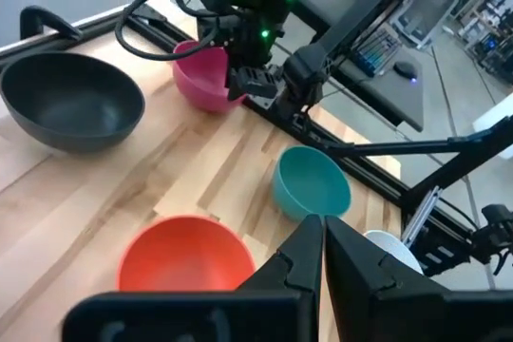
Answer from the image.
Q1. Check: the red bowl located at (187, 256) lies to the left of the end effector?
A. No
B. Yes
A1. B

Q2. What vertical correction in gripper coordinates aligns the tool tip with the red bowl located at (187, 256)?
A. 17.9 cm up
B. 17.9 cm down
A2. B

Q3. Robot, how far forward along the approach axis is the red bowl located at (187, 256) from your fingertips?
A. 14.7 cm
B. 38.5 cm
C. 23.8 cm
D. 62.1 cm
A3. C

